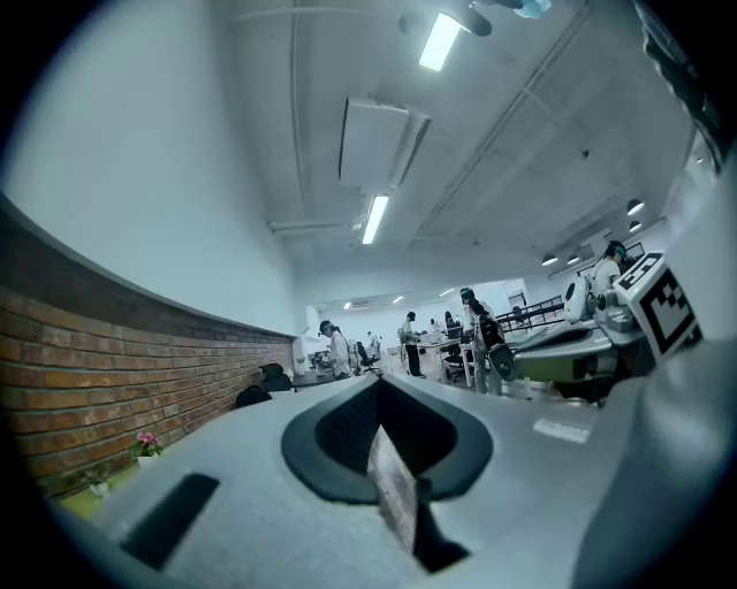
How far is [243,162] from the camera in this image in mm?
1146

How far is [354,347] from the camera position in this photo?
245.4cm

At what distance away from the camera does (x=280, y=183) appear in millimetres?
1807

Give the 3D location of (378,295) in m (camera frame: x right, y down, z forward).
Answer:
(0.133, 0.096, 3.923)

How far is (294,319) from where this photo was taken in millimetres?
3142

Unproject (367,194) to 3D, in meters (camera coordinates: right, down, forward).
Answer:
(-0.053, -1.123, 1.883)

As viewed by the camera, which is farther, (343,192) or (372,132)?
(343,192)

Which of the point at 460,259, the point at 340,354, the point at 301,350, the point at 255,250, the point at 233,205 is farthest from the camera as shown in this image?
the point at 460,259

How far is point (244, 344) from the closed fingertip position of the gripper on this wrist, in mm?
1811

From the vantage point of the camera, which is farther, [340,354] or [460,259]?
[460,259]

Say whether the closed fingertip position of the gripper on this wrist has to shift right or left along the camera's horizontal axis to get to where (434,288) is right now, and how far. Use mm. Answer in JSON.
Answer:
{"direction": "right", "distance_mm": 1571}

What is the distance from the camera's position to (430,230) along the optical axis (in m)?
3.911

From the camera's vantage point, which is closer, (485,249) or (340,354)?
(340,354)

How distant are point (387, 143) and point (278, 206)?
171.4 cm

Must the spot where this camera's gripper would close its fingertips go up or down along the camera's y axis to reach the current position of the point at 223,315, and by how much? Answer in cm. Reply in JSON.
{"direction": "down", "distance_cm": 11.5}

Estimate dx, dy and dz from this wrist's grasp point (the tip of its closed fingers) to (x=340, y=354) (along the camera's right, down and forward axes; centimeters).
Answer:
(-43.5, 80.2, 210.5)

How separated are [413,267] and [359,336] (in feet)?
9.399

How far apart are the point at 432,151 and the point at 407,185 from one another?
2.210 ft

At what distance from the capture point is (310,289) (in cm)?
363.7

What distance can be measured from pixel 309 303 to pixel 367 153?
296.4cm

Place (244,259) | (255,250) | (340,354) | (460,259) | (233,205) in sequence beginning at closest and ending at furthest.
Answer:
(233,205)
(244,259)
(255,250)
(340,354)
(460,259)

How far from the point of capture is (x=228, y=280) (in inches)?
41.61

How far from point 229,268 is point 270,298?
3.047ft

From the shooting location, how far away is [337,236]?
3113 millimetres

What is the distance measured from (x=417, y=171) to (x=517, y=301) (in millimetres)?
6173

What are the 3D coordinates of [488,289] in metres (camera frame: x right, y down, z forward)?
(4.224, -0.054, 5.642)

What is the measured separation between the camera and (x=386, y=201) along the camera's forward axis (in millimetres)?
2117
